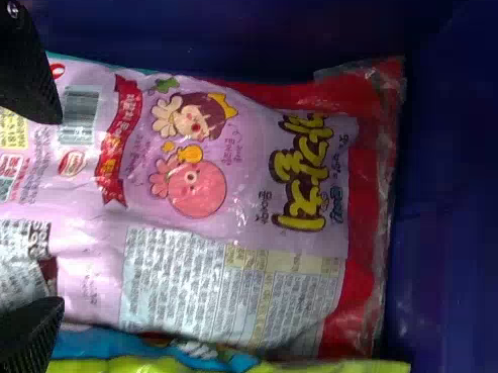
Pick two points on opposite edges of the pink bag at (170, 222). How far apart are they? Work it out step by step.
Real span: about 12.6 cm
Endpoints: (159, 333), (185, 76)
Apparent span = sqrt((185 - 159)^2 + (333 - 76)^2) = 258 px
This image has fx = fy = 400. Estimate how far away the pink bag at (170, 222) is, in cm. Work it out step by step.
Distance from the camera = focal length * real span / apparent span = 400 * 12.6 / 258 = 19.5 cm
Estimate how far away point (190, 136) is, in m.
0.183
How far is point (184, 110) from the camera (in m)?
0.186
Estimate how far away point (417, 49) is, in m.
0.202
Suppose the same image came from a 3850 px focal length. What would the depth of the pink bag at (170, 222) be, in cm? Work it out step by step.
Distance from the camera = focal length * real span / apparent span = 3850 * 12.6 / 258 = 188.0 cm
